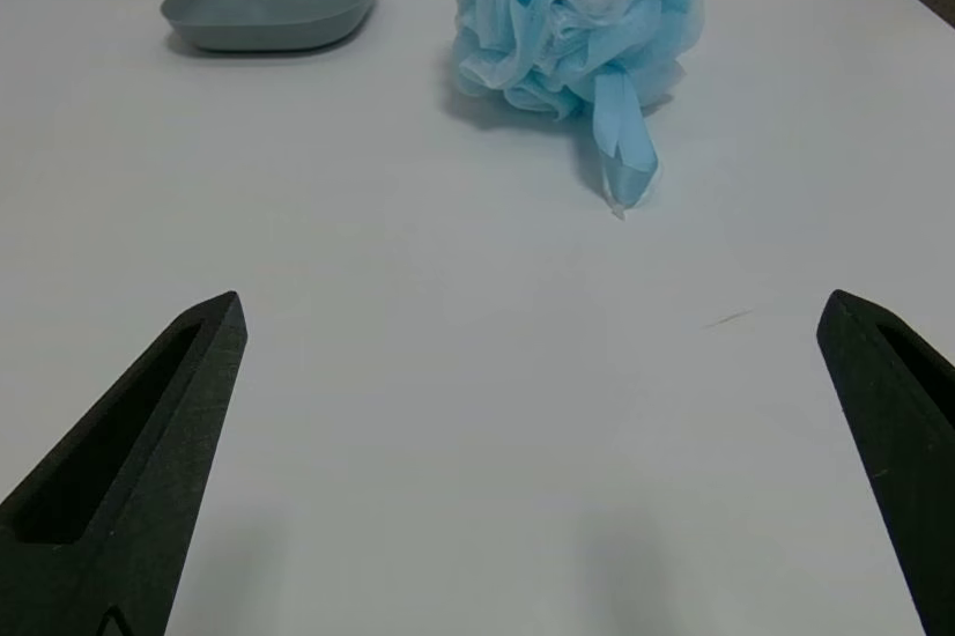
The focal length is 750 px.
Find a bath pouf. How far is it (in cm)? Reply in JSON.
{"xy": [579, 14], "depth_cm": 32.9}
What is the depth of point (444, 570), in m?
0.205
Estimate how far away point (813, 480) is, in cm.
22.1
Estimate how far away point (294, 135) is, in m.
0.389
